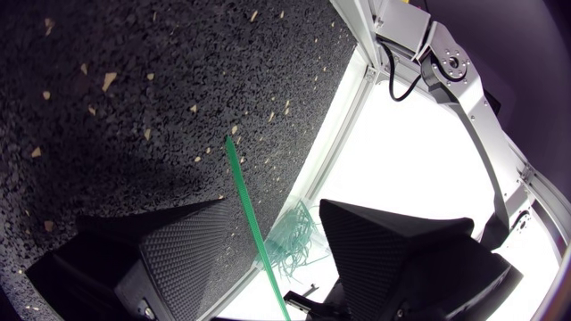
Question: the depth at pixel 143,180? Tell me briefly.
Answer: The range from the camera to pixel 143,180 is 7.1 cm.

Question: Which is the closer of the two, pixel 240,74 or pixel 343,184? Tell me briefly.
Answer: Of pixel 343,184 and pixel 240,74, the one nearer the lens is pixel 240,74.

Question: Looking at this photo, what's the depth of pixel 380,136? Tell me briefly.
Answer: The distance between the lens and pixel 380,136 is 61.1 cm.

Question: what's the real distance pixel 207,126 to pixel 253,286
Tell me briefly.
Answer: Pixel 207,126 and pixel 253,286 sit about 67.6 cm from each other.

